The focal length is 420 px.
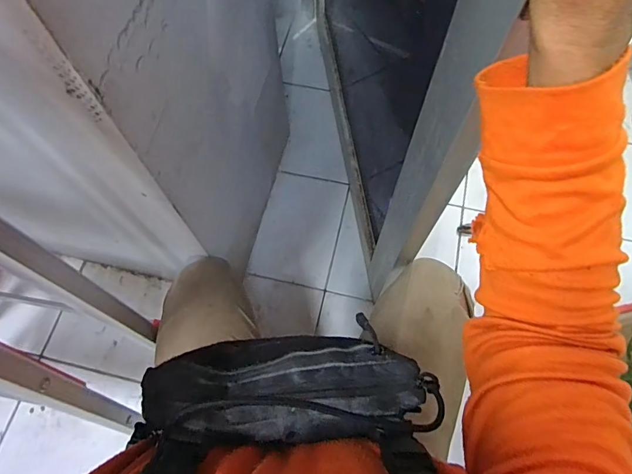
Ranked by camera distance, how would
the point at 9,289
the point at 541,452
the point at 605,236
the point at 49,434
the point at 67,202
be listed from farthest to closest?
the point at 9,289 → the point at 49,434 → the point at 67,202 → the point at 605,236 → the point at 541,452

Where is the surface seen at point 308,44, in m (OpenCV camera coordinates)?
(-0.024, -0.597, 1.307)

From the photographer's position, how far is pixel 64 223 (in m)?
0.751

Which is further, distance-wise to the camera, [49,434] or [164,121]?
[49,434]

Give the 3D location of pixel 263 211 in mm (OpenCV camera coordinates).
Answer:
(-134, -65, 1081)

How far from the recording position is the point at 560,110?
0.237m

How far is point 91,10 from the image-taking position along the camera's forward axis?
36.2cm

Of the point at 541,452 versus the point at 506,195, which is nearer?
the point at 541,452

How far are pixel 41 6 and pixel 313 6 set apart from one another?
1158 mm

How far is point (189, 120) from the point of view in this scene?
58.3 centimetres

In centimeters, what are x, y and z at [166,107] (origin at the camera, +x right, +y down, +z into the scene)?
(-18.1, -15.7, 51.2)

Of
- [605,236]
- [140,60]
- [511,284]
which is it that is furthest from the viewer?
[140,60]

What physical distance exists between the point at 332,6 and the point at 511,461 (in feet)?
4.448

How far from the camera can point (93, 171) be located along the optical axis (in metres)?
0.547

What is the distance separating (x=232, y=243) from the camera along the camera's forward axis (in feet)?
2.993

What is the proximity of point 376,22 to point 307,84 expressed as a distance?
0.368 metres

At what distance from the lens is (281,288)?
1.012 m

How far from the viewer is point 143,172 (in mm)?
498

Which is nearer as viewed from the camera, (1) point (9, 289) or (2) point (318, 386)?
(2) point (318, 386)

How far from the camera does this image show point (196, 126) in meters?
0.610

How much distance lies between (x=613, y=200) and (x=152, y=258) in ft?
2.611

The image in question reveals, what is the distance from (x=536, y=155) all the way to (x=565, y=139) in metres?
0.019

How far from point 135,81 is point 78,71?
0.273 feet
